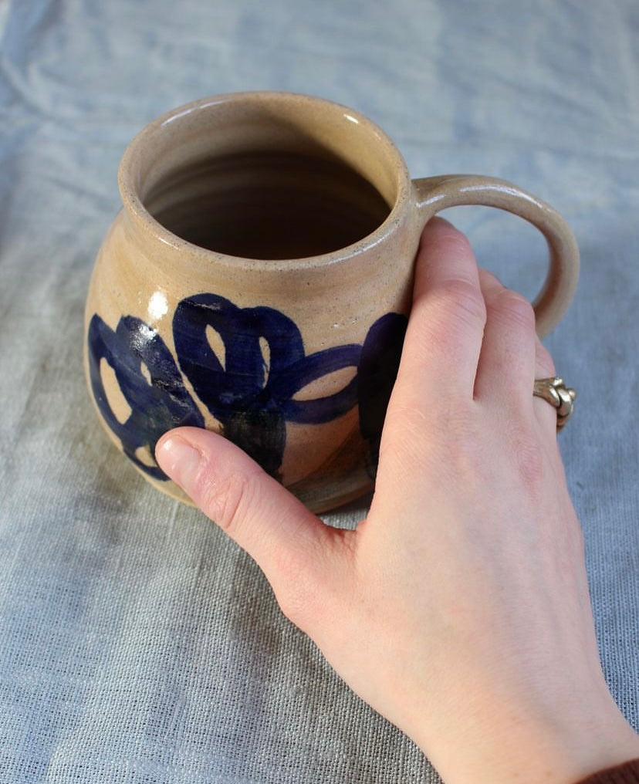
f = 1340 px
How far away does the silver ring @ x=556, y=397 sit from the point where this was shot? 35.6 cm
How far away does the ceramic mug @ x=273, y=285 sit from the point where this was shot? 31.9 cm
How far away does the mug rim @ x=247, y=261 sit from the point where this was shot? 31.6 cm
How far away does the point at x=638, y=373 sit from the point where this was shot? 44.9 cm
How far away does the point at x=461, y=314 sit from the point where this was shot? 33.6 cm
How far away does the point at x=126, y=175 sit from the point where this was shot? 33.5 cm
